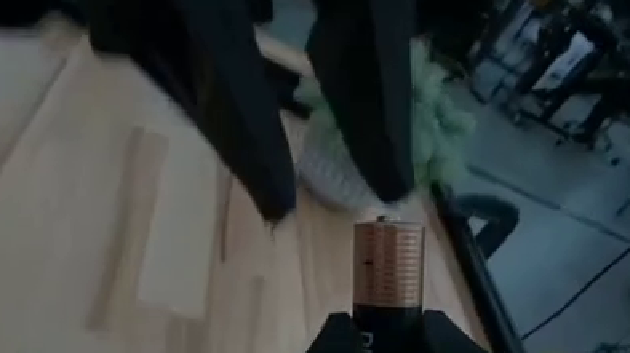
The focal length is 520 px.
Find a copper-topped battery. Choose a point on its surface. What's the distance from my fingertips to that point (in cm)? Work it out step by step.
Where the fingertips would meet: pixel (380, 337), depth ~ 10.9 cm
Copper-topped battery: pixel (386, 238), depth ~ 10.0 cm
Ahead = object depth - fingertip depth = 10.0 - 10.9 = -0.9 cm
Right of the fingertips ~ 0.0 cm
Down from the fingertips ~ -2.0 cm
Distance = sqrt(ahead**2 + right**2 + down**2) = sqrt((-0.9)**2 + 0.0**2 + (-2.0)**2) = 2.2 cm
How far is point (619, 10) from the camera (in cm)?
402.4
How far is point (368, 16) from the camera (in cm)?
13.5
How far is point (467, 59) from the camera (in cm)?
438.2
